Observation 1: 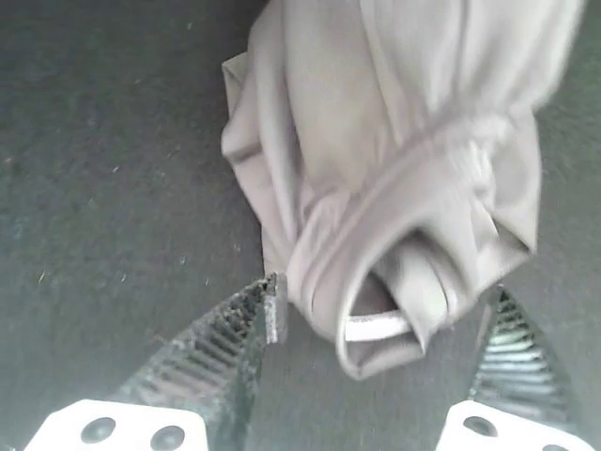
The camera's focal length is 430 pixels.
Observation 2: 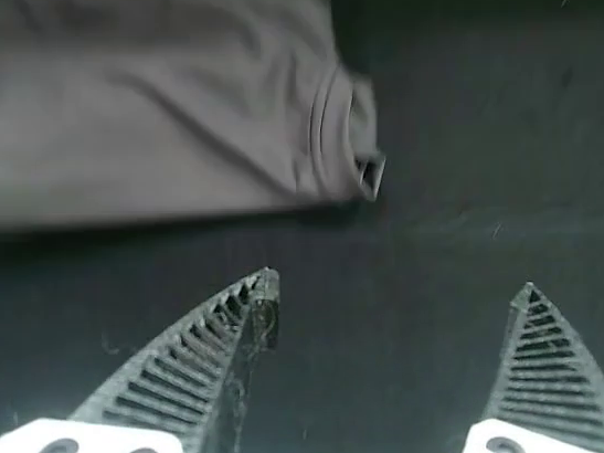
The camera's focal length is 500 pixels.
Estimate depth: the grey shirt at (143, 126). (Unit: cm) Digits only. 33.2
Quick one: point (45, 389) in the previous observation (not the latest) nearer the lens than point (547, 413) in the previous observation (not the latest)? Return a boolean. false
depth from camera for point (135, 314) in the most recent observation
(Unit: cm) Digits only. 31.6
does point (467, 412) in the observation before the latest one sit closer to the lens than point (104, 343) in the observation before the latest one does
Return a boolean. true
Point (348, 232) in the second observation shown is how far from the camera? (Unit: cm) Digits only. 32.9
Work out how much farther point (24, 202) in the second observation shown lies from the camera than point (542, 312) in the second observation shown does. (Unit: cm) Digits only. 20.6
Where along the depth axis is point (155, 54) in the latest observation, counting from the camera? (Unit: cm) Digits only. 33.8
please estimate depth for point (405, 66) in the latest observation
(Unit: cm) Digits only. 34.7
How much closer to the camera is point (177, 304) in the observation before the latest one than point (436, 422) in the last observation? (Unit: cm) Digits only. 10.6
